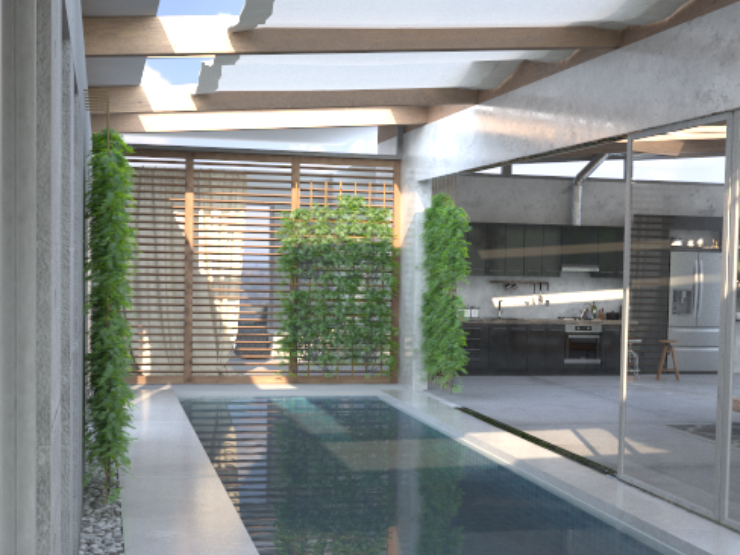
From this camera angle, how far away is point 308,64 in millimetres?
12903

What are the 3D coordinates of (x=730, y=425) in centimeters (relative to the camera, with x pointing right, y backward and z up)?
(236, -863, -97)

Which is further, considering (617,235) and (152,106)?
(617,235)

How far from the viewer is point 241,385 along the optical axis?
18.0m

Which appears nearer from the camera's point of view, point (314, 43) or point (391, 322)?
point (314, 43)

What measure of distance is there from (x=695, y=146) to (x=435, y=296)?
26.2 ft

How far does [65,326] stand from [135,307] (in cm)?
1339

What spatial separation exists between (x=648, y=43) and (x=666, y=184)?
1143mm

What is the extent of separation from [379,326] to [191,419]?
4.38 metres

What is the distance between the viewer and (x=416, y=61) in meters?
11.8

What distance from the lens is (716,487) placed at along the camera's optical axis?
879cm

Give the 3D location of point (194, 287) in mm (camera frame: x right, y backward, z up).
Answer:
(-2381, -18660, -145)

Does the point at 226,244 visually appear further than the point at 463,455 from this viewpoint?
Yes

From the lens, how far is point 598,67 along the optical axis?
11160 mm

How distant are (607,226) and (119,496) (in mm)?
13110

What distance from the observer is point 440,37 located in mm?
10449

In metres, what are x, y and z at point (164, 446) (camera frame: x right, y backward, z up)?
(-1.81, -11.98, -1.50)

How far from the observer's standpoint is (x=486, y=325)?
20006 millimetres

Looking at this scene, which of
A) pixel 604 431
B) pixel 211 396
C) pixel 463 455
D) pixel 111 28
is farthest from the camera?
pixel 211 396

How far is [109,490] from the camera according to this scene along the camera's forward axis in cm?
970

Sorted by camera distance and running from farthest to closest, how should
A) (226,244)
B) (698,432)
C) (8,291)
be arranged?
1. (226,244)
2. (698,432)
3. (8,291)

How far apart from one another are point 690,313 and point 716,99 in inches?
58.5

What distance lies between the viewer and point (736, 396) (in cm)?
856
